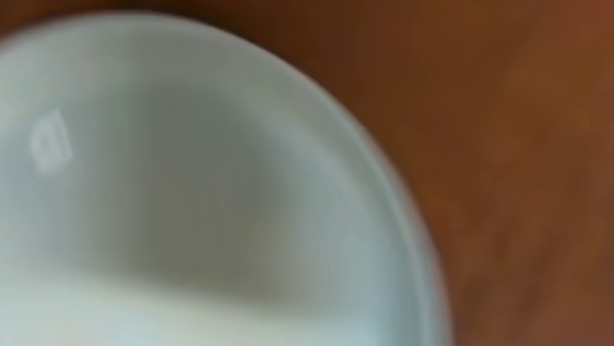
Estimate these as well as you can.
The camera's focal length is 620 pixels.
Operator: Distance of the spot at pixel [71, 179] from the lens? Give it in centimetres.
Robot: 20.6 centimetres.
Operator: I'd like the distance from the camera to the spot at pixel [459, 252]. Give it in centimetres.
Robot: 20.2 centimetres.
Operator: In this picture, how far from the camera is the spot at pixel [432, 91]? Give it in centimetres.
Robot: 21.3 centimetres.
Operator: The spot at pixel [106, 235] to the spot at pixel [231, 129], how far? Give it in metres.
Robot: 0.054 metres.
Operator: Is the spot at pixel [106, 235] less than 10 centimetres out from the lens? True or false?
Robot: False.
